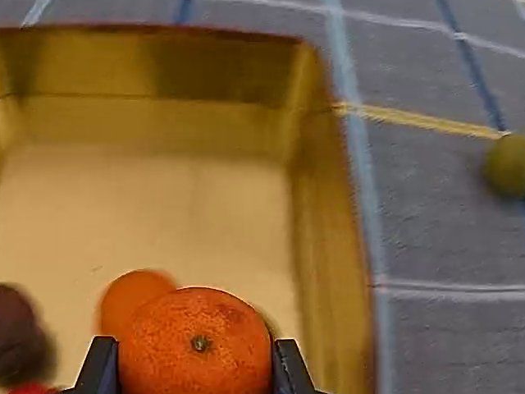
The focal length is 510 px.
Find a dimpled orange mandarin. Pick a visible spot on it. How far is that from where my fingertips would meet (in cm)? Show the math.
Where the fingertips would meet: at (189, 351), depth: about 13.1 cm
Dimpled orange mandarin: at (194, 365), depth: about 10.3 cm
Ahead = object depth - fingertip depth = 10.3 - 13.1 = -2.8 cm
Right of the fingertips: about 0.1 cm
Down from the fingertips: about -0.4 cm
Distance = sqrt(ahead^2 + right^2 + down^2) = sqrt((-2.8)^2 + 0.1^2 + (-0.4)^2) = 2.8 cm
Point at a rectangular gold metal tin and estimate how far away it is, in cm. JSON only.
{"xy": [341, 191], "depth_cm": 18.3}
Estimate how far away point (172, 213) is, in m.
0.23
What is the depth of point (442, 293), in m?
0.21
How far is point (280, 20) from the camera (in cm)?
31.8
